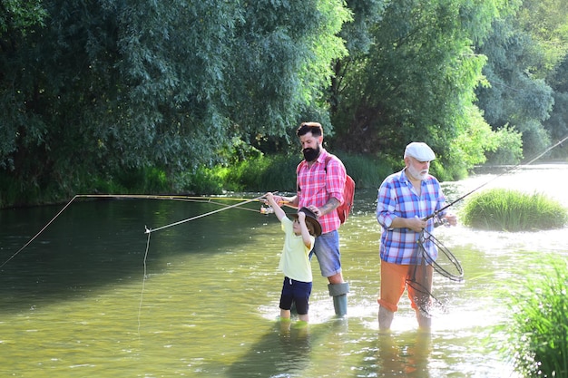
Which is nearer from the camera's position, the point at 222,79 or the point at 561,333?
the point at 561,333

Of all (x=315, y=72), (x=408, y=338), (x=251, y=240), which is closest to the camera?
(x=408, y=338)

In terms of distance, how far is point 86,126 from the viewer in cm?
2120

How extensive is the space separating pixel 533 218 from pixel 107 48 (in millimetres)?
9516

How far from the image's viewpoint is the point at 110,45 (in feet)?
63.4

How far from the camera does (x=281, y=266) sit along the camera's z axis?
814 centimetres

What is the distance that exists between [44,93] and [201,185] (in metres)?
6.97

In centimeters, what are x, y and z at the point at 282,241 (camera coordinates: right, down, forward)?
(-2, 91, 1572)

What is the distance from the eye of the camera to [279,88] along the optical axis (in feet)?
69.1

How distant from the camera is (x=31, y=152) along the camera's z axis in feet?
75.0

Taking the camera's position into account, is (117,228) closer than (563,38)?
Yes

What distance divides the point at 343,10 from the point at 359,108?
42.7 ft

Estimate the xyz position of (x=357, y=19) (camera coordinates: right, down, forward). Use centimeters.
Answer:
(257, -589, 3162)

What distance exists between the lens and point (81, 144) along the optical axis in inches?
882

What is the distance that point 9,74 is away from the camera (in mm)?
20422

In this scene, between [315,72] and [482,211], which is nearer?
[482,211]

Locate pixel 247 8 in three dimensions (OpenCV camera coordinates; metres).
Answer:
(-0.86, -4.22, 21.28)

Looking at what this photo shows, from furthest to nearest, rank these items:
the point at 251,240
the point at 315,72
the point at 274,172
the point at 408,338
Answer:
the point at 274,172
the point at 315,72
the point at 251,240
the point at 408,338

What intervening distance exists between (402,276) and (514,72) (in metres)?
50.9

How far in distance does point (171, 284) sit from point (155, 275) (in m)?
0.75

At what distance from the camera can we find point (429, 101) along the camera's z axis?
34.2m

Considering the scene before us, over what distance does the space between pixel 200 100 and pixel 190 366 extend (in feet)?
42.6

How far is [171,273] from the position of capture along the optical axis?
12.0 meters
